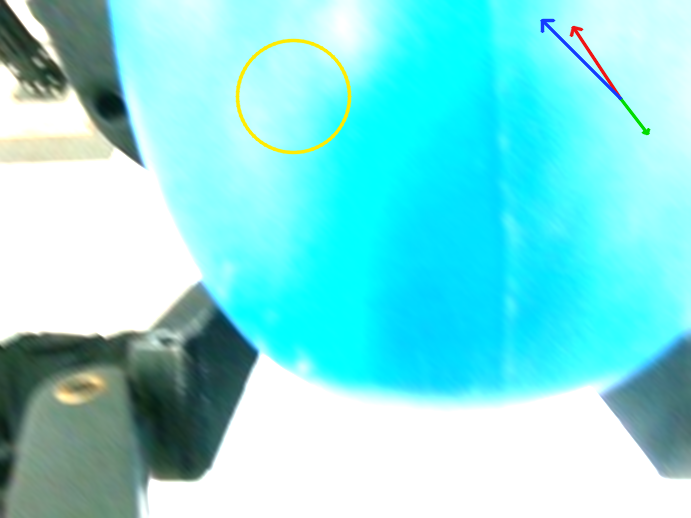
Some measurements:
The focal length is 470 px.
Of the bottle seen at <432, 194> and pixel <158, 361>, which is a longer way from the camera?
Pixel <158, 361>
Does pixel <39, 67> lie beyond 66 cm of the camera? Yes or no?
Yes
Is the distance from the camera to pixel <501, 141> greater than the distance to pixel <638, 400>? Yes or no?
No
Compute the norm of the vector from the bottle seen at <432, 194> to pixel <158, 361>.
4.7 cm
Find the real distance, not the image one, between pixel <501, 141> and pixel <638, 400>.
5.9 cm
